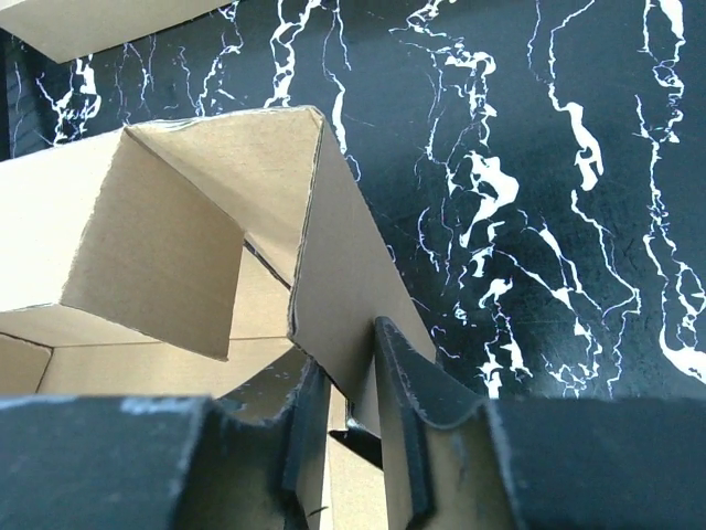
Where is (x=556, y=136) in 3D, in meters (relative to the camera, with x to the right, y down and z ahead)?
(0.115, -0.077, 0.248)

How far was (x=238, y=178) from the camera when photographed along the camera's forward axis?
14.2 centimetres

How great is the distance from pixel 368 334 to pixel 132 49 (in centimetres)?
36.4

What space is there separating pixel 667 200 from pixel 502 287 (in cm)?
9.6

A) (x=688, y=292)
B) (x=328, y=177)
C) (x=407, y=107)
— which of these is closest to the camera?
(x=328, y=177)

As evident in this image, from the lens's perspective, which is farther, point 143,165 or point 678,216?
point 678,216

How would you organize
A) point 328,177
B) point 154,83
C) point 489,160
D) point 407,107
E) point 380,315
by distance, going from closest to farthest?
1. point 328,177
2. point 380,315
3. point 489,160
4. point 407,107
5. point 154,83

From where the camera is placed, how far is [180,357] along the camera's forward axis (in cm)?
30.1

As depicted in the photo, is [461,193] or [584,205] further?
[461,193]

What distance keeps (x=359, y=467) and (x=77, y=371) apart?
227 millimetres

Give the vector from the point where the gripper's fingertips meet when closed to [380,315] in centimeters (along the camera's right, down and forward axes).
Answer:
(1.0, -0.4, 0.2)

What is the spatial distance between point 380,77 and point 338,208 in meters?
0.202

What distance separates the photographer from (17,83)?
0.409m

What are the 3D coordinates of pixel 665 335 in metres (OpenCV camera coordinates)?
(0.159, 0.034, 0.220)

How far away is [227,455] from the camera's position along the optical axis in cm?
4.4

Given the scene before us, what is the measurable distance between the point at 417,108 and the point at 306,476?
0.246 metres

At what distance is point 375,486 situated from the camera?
24.1cm

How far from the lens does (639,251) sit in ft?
0.749

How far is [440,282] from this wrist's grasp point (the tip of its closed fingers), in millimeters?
124

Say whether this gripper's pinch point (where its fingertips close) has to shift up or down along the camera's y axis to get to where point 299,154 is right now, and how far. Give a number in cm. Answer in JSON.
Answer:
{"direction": "up", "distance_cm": 5.3}

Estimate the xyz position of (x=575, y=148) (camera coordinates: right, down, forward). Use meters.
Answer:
(0.124, -0.069, 0.244)

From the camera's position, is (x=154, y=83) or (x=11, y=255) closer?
(x=11, y=255)

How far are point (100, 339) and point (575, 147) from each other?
13.36 inches

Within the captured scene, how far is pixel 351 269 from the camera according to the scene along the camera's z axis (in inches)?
5.03

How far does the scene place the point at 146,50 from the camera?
36.0 centimetres

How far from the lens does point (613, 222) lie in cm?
23.4

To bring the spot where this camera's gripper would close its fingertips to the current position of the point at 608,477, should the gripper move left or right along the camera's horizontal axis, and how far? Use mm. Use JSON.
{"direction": "right", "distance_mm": 20}
